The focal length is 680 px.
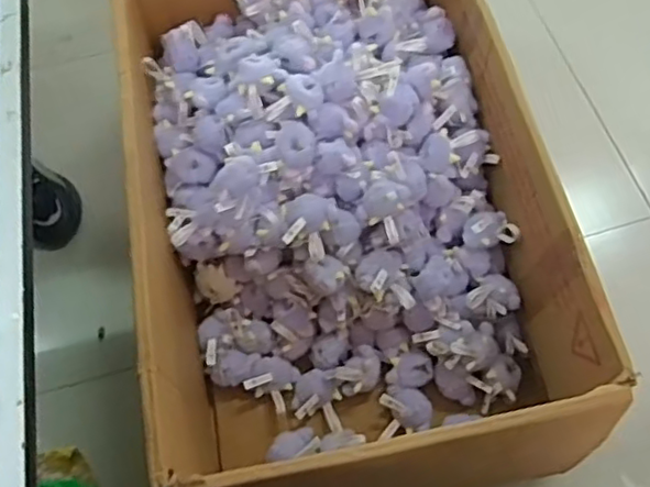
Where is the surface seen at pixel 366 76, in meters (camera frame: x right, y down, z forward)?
(0.056, -0.222, 0.895)

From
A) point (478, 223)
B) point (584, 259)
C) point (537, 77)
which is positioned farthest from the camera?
point (537, 77)

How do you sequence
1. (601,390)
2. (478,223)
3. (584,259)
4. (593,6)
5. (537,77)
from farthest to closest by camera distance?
(593,6), (537,77), (478,223), (584,259), (601,390)

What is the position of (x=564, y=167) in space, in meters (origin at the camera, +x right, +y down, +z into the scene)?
(0.419, -0.133, 1.171)

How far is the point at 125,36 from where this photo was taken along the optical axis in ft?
2.831

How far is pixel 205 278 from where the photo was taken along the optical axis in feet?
3.114

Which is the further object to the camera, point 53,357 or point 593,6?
point 593,6

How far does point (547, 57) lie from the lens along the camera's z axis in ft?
3.760

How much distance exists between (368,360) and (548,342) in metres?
0.230

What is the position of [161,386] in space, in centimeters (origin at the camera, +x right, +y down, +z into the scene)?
(-16.3, 14.3, 69.2)

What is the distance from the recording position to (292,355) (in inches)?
36.55

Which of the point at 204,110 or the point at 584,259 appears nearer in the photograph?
the point at 584,259

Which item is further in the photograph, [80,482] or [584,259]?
[80,482]

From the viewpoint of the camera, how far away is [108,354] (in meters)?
1.022

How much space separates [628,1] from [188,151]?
4.016 feet

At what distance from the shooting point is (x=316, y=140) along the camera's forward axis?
2.885 feet

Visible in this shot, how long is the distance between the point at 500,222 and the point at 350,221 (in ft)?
0.650

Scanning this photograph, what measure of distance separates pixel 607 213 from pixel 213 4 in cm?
71.3

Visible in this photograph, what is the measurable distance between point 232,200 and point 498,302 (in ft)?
1.202

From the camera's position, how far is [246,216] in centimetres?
86.7

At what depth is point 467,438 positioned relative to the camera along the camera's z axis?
0.654 m

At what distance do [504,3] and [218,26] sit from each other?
20.10 inches

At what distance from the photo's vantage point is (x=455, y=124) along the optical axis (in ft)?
3.027
